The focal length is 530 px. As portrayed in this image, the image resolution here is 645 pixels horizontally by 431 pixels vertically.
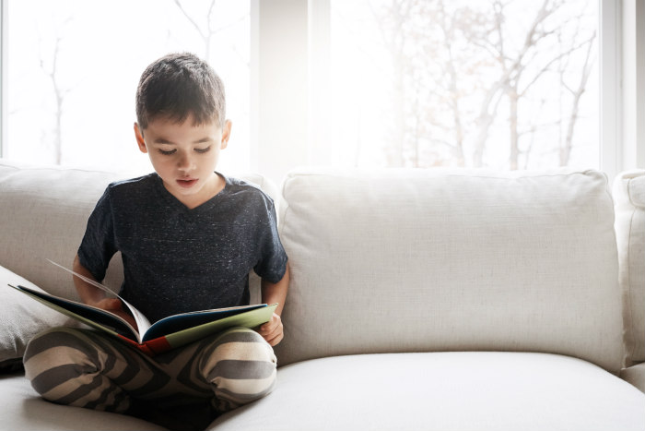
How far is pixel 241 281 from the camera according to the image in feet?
3.81

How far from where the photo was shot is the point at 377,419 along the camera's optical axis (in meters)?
0.81

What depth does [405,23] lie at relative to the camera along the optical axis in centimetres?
199

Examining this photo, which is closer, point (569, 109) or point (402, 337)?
point (402, 337)

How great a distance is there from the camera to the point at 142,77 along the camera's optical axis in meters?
1.05

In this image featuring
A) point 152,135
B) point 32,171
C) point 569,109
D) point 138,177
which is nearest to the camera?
point 152,135

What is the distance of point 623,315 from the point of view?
1255mm

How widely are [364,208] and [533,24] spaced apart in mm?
1209

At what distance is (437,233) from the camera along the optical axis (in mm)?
1230

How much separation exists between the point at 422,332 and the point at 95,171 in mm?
928

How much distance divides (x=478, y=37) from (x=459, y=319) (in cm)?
123

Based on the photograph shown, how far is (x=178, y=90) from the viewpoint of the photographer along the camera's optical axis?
989 mm

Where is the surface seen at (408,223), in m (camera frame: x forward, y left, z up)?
(1.24, -0.20, -0.02)

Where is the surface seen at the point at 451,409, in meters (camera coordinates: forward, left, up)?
(0.83, -0.20, -0.31)

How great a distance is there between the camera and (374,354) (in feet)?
3.81

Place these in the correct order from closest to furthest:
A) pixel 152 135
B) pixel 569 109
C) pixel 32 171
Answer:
pixel 152 135
pixel 32 171
pixel 569 109

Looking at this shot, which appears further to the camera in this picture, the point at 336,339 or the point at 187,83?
the point at 336,339

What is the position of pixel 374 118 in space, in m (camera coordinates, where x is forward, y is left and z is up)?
(2.01, -0.20, 0.37)

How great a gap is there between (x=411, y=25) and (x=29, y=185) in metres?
1.41

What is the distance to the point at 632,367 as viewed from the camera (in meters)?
1.21

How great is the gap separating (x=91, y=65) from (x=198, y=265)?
4.58 feet

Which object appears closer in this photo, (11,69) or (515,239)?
(515,239)

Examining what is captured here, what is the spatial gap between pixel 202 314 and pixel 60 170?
811 mm
